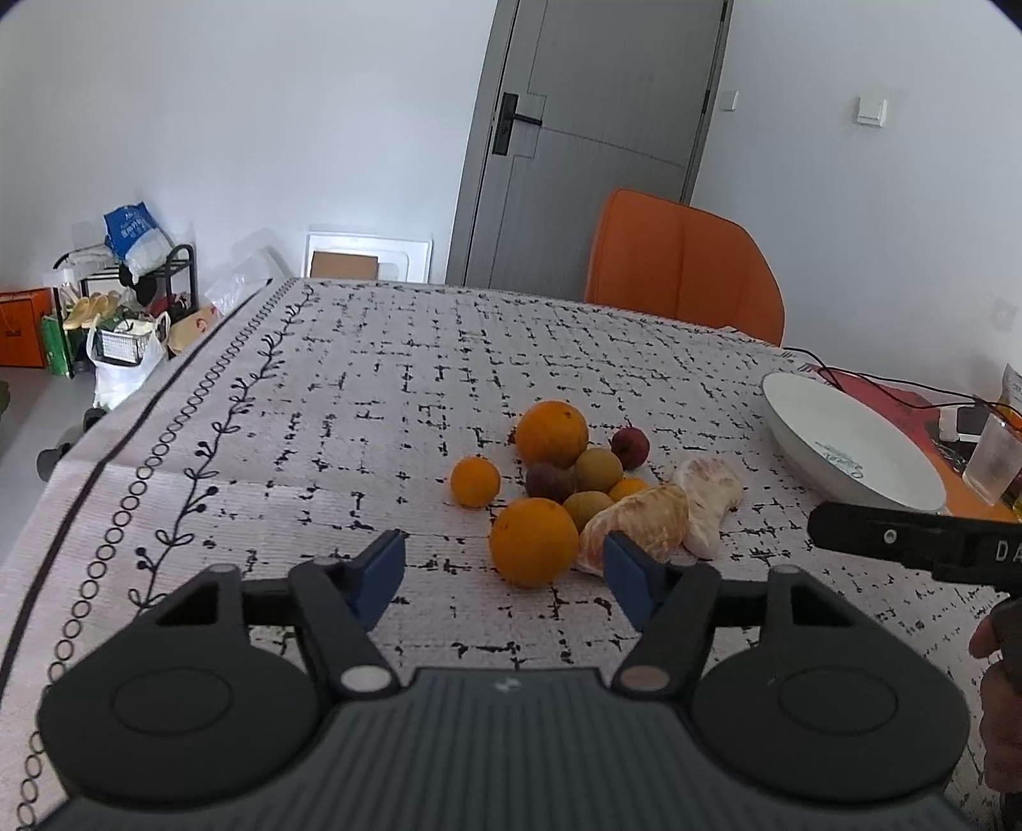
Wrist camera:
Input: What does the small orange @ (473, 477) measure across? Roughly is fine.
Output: 25 millimeters.
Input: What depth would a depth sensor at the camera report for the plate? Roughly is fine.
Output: 375 millimeters.
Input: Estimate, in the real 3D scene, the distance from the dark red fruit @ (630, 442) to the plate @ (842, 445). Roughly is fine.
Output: 263 millimeters.
